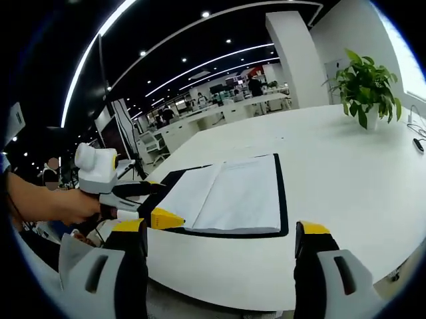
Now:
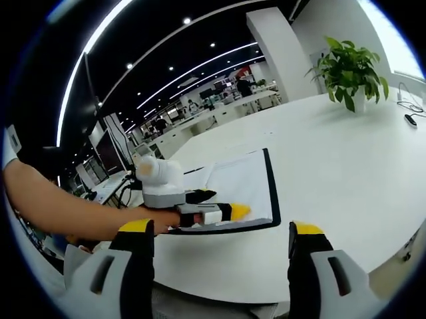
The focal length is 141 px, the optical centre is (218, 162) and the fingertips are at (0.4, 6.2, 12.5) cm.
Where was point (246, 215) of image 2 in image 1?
[254, 222]
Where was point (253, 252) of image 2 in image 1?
[258, 260]
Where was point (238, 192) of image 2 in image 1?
[247, 196]
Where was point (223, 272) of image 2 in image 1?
[226, 276]
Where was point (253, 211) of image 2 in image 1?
[262, 218]
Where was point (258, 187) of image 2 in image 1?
[267, 194]
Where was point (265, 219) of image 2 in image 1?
[273, 228]
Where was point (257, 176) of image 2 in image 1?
[267, 182]
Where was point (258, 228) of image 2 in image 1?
[265, 237]
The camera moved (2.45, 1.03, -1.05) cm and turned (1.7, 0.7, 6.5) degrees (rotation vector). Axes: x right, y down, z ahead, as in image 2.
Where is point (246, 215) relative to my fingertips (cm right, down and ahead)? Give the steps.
Match in image 1: (254, 222)
Lens distortion: too large to triangulate
Depth ≈ 25.2 cm
Right of the camera ≈ 5.3 cm
Down from the camera ≈ 10.2 cm
Offset = (right, down, depth) - fingertips = (5.3, 10.2, 25.2) - (0.4, 6.2, 12.5) = (4.9, 4.0, 12.7) cm
Is that point where the fingertips would close? no
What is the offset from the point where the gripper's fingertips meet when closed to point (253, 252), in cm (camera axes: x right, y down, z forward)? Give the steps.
Match in image 1: (258, 260)
Lens distortion: too large to triangulate
Depth ≈ 19.2 cm
Right of the camera ≈ 5.8 cm
Down from the camera ≈ 14.8 cm
Offset = (right, down, depth) - fingertips = (5.8, 14.8, 19.2) - (0.4, 6.2, 12.5) = (5.4, 8.6, 6.7) cm
Is that point where the fingertips would close? no
